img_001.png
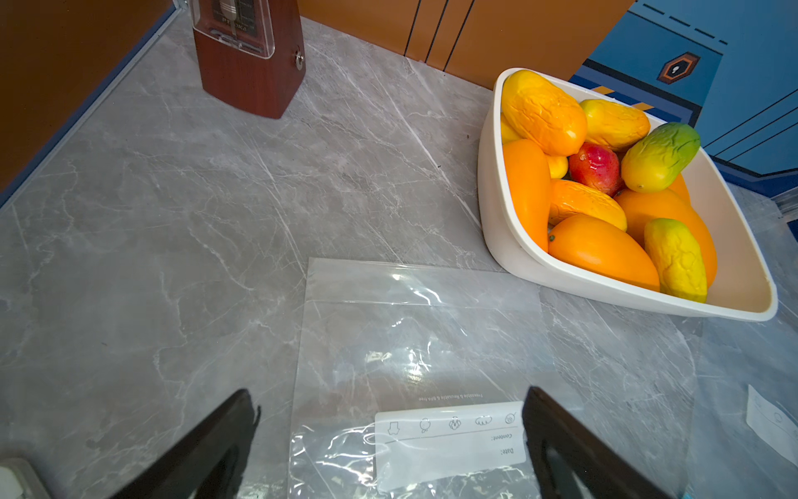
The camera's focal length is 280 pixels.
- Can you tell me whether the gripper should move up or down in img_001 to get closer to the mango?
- Up.
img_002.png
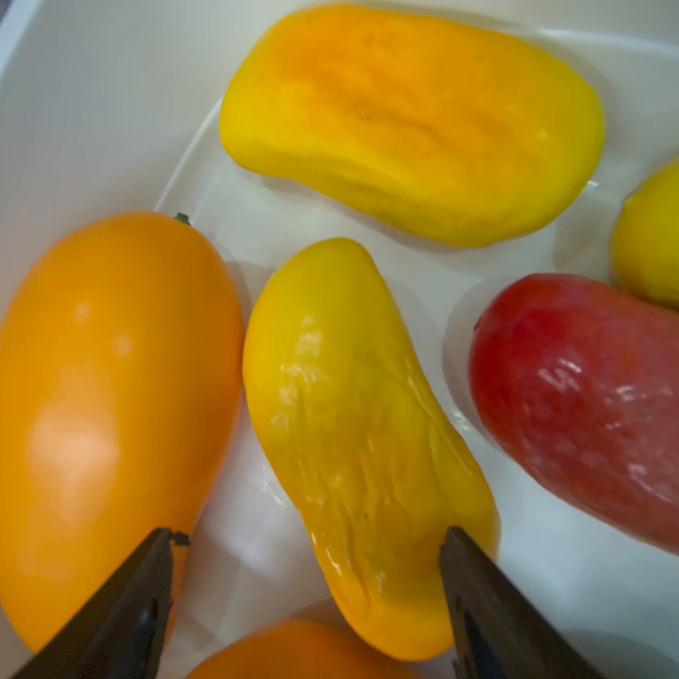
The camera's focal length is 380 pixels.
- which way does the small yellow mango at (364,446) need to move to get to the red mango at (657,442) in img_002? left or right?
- Right.
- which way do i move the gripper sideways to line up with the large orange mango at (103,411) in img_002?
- Left.
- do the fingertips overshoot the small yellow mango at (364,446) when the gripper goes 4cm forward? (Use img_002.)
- Yep.
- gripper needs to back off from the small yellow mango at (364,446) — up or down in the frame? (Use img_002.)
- Down.
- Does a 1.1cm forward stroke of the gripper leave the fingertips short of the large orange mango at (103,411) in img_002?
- Yep.
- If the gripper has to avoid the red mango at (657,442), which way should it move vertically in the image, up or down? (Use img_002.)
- Down.
